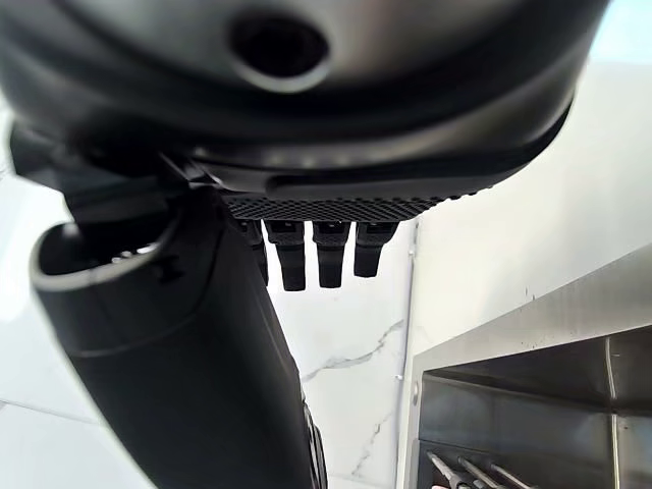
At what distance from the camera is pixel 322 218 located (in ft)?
0.33

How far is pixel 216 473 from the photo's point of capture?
0.210 ft

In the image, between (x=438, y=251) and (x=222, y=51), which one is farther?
(x=438, y=251)

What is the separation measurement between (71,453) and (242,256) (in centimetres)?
54.2

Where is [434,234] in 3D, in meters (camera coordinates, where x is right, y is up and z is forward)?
(0.186, 0.036, 0.519)

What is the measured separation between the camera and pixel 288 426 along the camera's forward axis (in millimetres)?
76

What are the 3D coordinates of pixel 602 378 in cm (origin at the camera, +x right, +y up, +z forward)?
(12.3, -5.4, 13.4)

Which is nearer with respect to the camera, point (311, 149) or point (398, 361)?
point (311, 149)

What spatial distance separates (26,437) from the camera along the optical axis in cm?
41.2

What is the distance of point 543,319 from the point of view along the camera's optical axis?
97 mm

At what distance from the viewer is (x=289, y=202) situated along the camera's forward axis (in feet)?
0.27

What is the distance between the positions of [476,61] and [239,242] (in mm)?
51

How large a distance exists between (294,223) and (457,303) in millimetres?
350

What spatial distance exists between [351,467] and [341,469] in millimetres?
15

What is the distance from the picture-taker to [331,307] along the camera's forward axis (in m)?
0.53

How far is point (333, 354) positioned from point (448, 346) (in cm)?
32.1

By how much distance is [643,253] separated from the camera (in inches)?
2.59

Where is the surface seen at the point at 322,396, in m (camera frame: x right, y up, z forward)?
(-0.004, -0.221, 0.478)

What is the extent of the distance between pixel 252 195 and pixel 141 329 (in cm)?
3.8

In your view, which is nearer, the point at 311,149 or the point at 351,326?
the point at 311,149

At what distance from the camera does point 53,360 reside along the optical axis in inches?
17.64

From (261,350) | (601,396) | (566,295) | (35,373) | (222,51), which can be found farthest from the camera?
(35,373)

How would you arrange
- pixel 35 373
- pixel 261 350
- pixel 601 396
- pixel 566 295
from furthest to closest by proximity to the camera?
pixel 35 373
pixel 601 396
pixel 566 295
pixel 261 350
